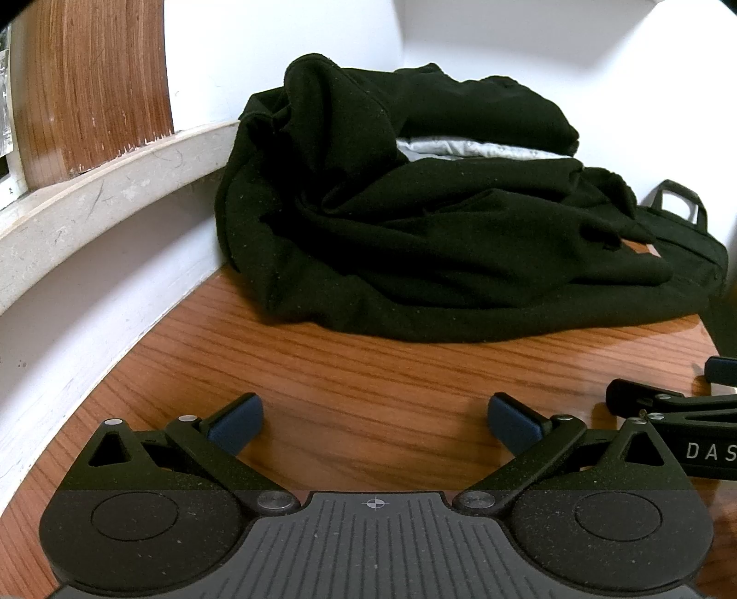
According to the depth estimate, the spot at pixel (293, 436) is 142 millimetres from the camera.
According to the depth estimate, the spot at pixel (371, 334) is 195 millimetres from the camera.
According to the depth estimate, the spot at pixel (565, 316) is 195 millimetres from the camera.
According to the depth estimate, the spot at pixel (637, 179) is 557 millimetres from the camera.
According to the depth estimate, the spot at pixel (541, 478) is 66 millimetres from the camera.
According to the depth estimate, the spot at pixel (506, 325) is 192 millimetres from the camera.
